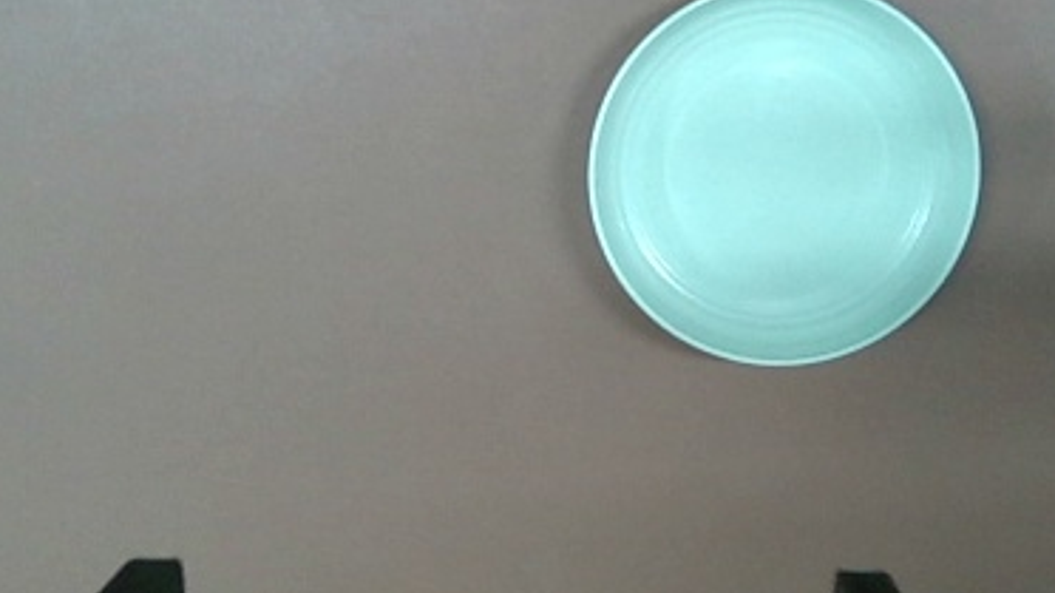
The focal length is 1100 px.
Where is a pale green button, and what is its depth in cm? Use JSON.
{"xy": [786, 140], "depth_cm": 53.2}
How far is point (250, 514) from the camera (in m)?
0.571
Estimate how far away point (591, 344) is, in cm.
55.3
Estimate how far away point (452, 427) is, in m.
0.562
